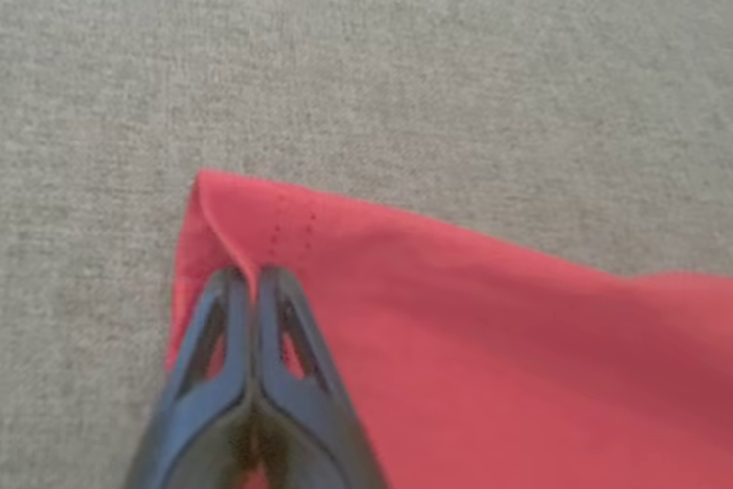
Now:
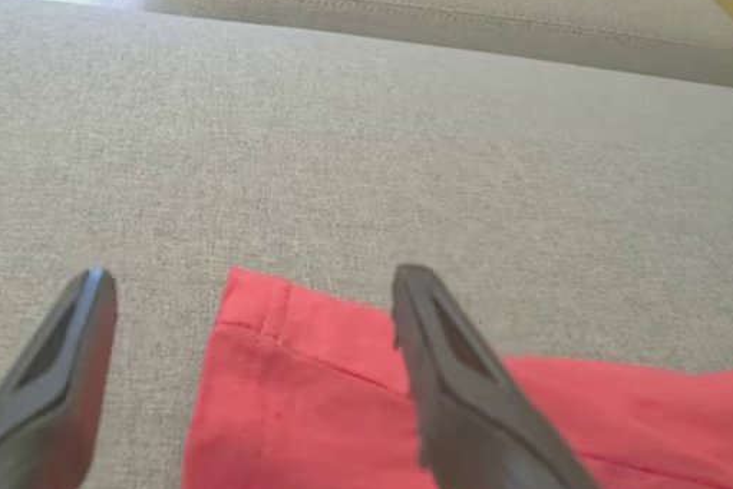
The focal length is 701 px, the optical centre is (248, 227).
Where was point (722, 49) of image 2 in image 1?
out of view
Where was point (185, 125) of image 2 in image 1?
out of view
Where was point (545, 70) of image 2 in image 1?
out of view
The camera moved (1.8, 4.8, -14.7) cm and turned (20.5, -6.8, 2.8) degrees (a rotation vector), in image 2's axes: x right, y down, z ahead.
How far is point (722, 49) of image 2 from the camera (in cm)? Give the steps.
Match in image 1: out of view, so can't triangulate
Depth by eye ≈ 63.8 cm
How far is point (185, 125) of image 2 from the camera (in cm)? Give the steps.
Match in image 1: out of view, so can't triangulate
Depth by eye ≈ 30.2 cm
